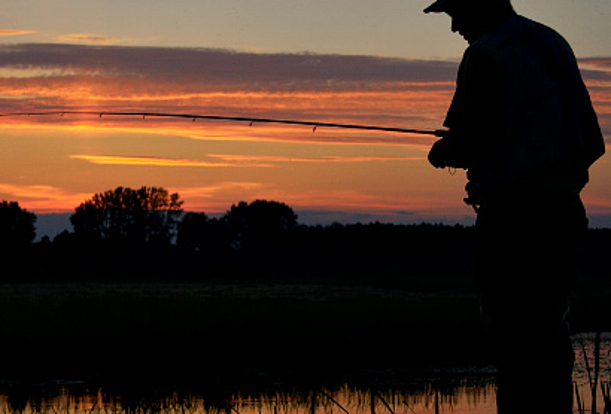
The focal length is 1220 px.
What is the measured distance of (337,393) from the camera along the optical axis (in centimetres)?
1298

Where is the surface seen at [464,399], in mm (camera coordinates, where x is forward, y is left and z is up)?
(12724, -1640, -1997)

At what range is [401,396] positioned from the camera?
12.8m

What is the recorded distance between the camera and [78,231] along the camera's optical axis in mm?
51223

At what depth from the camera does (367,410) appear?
37.0 ft

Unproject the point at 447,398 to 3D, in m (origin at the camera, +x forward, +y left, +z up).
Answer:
(12.83, -1.48, -2.00)

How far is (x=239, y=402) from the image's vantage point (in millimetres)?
12221

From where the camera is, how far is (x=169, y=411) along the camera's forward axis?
1198 cm

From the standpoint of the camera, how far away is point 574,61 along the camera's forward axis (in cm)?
500

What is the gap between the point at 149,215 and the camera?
55.9 metres

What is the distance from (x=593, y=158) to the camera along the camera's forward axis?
199 inches
